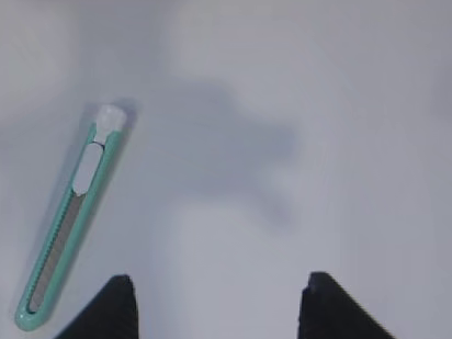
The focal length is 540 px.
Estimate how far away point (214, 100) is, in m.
0.301
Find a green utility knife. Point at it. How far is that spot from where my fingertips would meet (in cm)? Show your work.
Where the fingertips would meet: at (216, 289), depth ≈ 12.1 cm
Green utility knife: at (64, 236), depth ≈ 29.0 cm
Ahead = object depth - fingertip depth = 29.0 - 12.1 = 16.9 cm
Right of the fingertips ≈ -8.3 cm
Down from the fingertips ≈ 0.7 cm
Total distance = √(ahead² + right² + down²) = √(16.9² + (-8.3)² + 0.7²) = 18.8 cm
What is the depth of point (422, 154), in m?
0.299
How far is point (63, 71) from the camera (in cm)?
30.2
